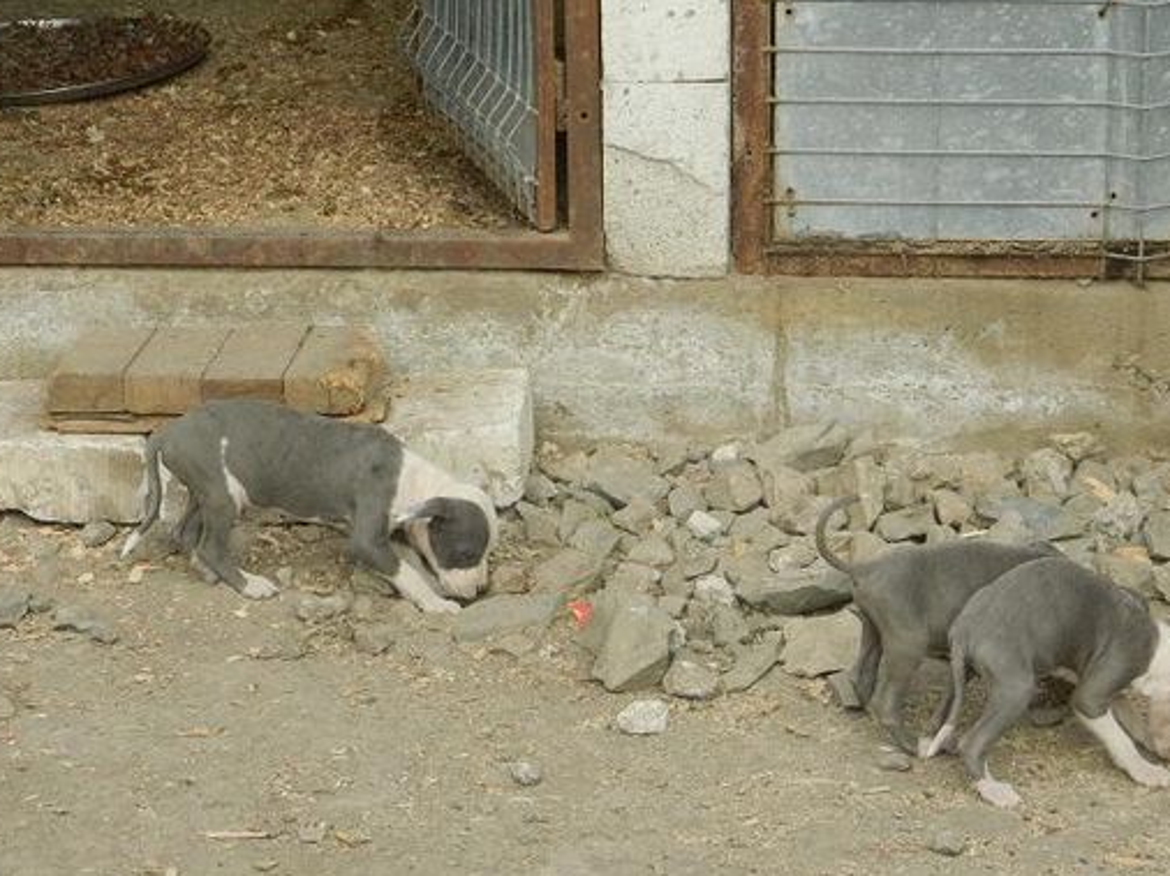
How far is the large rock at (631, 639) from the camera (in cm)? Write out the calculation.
Edge pixels: (635, 596), (635, 690)
True size ≈ 26.9 cm
Apparent size = 690 - 596 = 94 px
Focal length ≈ 2700 px
Depth = focal length · true size / apparent size = 2700 · 26.9 / 94 = 772.7 cm
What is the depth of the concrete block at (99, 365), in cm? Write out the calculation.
Edge pixels: (48, 412), (153, 327)
True size ≈ 42.7 cm
Apparent size = √((153 - 48)² + (412 - 327)²) = 135 px
Depth = focal length · true size / apparent size = 2700 · 42.7 / 135 = 854.0 cm
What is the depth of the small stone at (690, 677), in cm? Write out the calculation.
Edge pixels: (662, 679), (719, 679)
True size ≈ 16.3 cm
Apparent size = 719 - 662 = 57 px
Depth = focal length · true size / apparent size = 2700 · 16.3 / 57 = 772.1 cm
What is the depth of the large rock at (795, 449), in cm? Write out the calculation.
Edge pixels: (752, 452), (850, 442)
True size ≈ 32.8 cm
Apparent size = √((850 - 752)² + (452 - 442)²) = 99 px
Depth = focal length · true size / apparent size = 2700 · 32.8 / 99 = 894.5 cm
